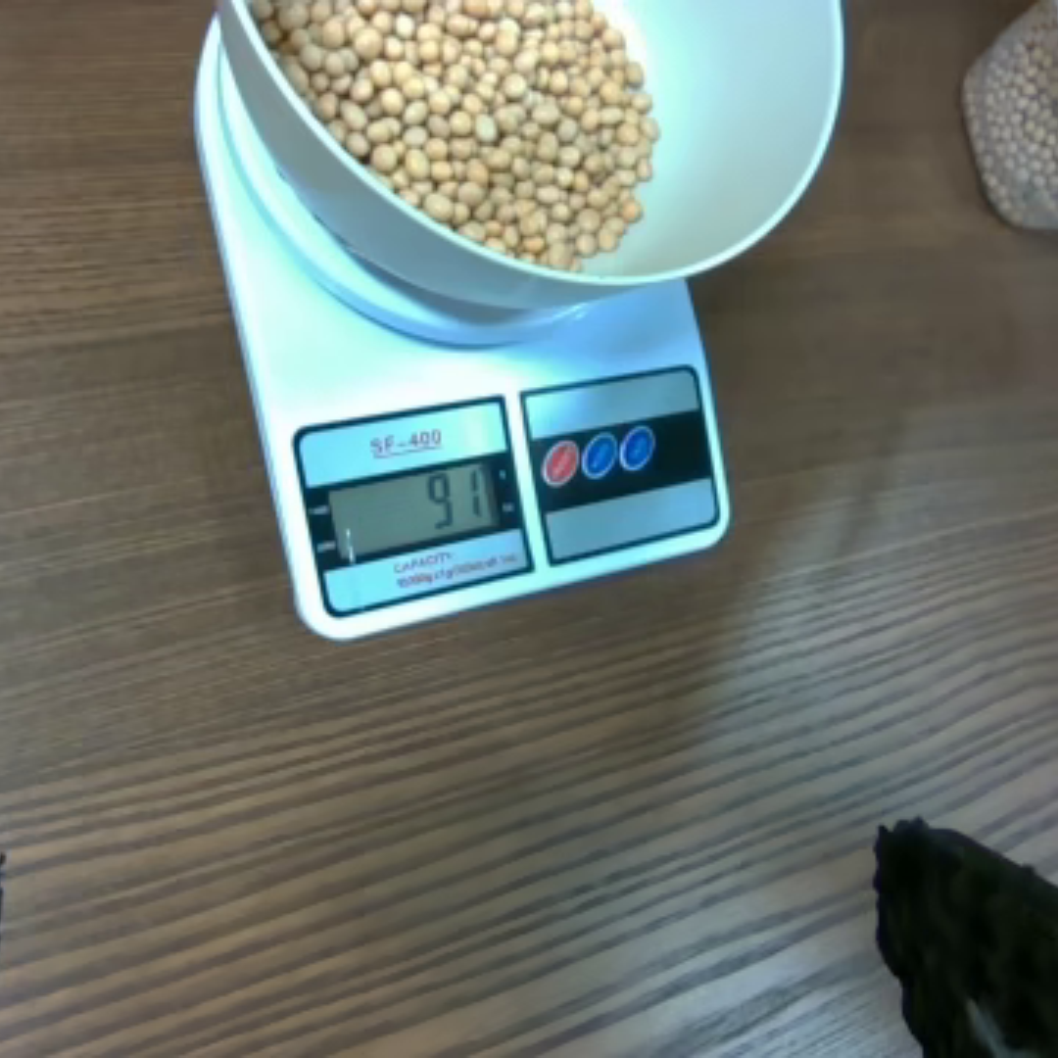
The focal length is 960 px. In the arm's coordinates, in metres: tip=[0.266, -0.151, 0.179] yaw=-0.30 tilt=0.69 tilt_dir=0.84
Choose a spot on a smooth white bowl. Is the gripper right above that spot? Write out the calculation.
Smooth white bowl: at (753, 119)
Where the gripper would land: (235, 749)
Offset right in the picture ≈ 0.126 m
Offset up in the picture ≈ 0.179 m
Picture right, in the arm's axes = (cos(yaw), sin(yaw)) = (cos(-0.30), sin(-0.30)) = (0.955, -0.296)
Picture up, in the arm's axes = (-sin(yaw), cos(yaw)) = (0.296, 0.955)
Move = offset right × picture right + offset up × picture up = 0.126 × (0.955, -0.296) + 0.179 × (0.296, 0.955) = (0.173, 0.134) m
Goal = tip + move = (0.266, -0.151) + (0.173, 0.134) = (0.439, -0.017) m
Distance to move = √(0.173² + 0.134²) = 0.219 m
Lined up (within 0.02 m)? 0.219 ≥ 0.02, so no
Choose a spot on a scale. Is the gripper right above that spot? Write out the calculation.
Scale: at (621, 465)
Where the gripper would land: (235, 749)
Offset right in the picture ≈ 0.116 m
Offset up in the picture ≈ 0.090 m
Picture right, in the arm's axes = (cos(yaw), sin(yaw)) = (cos(-0.30), sin(-0.30)) = (0.955, -0.296)
Picture up, in the arm's axes = (-sin(yaw), cos(yaw)) = (0.296, 0.955)
Move = offset right × picture right + offset up × picture up = 0.116 × (0.955, -0.296) + 0.090 × (0.296, 0.955) = (0.137, 0.052) m
Goal = tip + move = (0.266, -0.151) + (0.137, 0.052) = (0.403, -0.099) m
Distance to move = √(0.137² + 0.052²) = 0.147 m
Lined up (within 0.02 m)? 0.147 ≥ 0.02, so no
